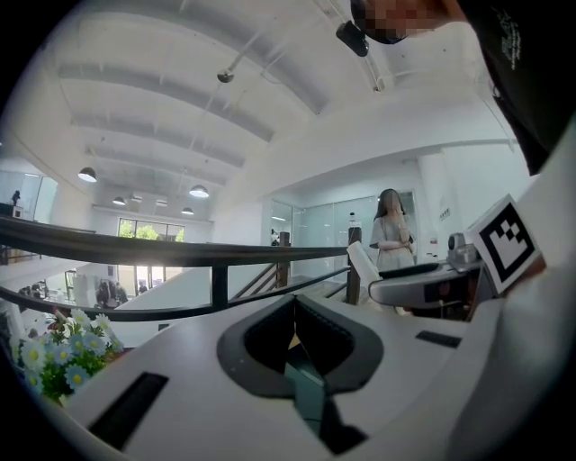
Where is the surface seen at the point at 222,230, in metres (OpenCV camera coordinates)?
(-2.794, 0.000, 5.151)

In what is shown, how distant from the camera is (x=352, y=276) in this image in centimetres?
156.1

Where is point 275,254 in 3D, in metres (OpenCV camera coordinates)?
(-0.074, 0.114, 0.624)

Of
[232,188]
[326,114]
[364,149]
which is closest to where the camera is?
[364,149]

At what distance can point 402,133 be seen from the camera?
4.158ft

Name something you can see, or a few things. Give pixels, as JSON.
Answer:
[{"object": "container", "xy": [308, 390]}]

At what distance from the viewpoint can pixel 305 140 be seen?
2.448m

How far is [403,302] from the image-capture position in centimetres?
10.6

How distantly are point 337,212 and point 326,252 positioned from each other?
3.305 metres

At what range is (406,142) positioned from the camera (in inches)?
49.17

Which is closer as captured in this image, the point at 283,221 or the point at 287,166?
the point at 287,166

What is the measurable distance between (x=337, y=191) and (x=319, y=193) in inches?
24.64

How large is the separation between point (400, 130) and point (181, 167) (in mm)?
6093

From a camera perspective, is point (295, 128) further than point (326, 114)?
Yes

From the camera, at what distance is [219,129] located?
9.041 feet

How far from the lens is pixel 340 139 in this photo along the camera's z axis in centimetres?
191.2

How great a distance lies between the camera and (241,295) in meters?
1.953

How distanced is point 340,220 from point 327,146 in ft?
7.653
